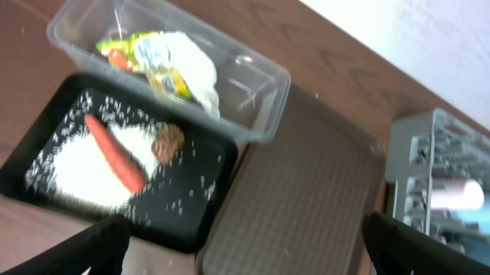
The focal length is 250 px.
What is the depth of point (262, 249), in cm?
42.9
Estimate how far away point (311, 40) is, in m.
0.580
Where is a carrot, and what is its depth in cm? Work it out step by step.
Location: (126, 171)
Edges: (85, 115), (140, 189)
Size in the image = sqrt((140 - 85)^2 + (189 - 115)^2) = 92 px
Physical size ≈ 13.4 cm
Distance = focal length * physical size / size in the image = 250 * 13.4 / 92 = 36.4 cm
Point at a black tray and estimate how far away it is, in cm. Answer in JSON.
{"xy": [174, 230], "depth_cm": 38.4}
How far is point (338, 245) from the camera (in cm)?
48.2
